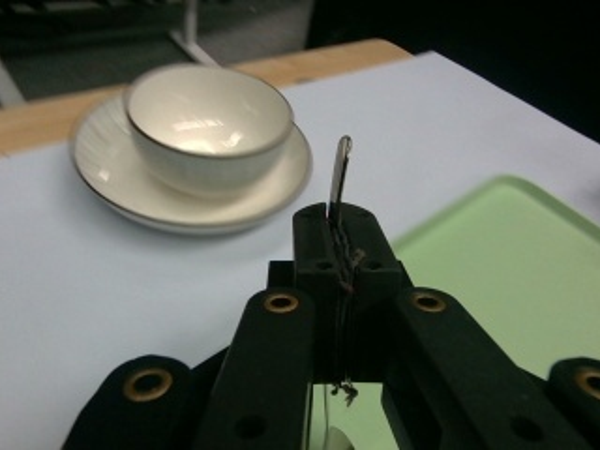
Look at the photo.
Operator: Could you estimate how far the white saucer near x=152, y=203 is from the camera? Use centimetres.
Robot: 30.0 centimetres.
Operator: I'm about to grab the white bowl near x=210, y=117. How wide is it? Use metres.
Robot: 0.108 metres.
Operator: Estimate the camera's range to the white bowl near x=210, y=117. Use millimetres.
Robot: 327 millimetres.
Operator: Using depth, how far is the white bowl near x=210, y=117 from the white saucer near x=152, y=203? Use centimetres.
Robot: 8.4 centimetres.
